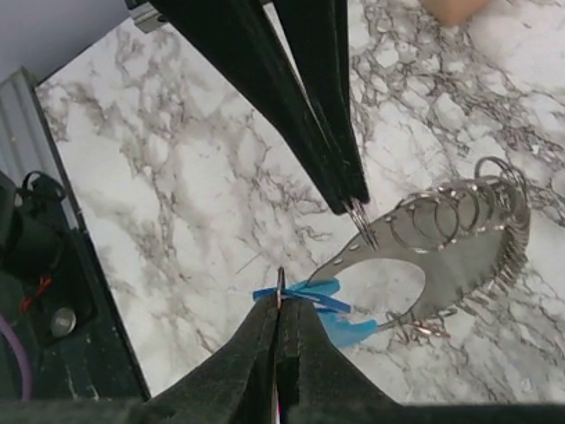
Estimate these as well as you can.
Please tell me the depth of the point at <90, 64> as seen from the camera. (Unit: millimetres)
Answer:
702 millimetres
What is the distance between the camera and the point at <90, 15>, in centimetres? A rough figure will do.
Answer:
73 centimetres
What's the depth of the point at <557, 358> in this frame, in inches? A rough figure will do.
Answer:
15 inches
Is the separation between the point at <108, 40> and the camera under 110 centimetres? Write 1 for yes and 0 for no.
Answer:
1
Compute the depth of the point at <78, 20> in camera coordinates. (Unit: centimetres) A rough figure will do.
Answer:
73 centimetres
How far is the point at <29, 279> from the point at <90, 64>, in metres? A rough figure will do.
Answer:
0.29 metres
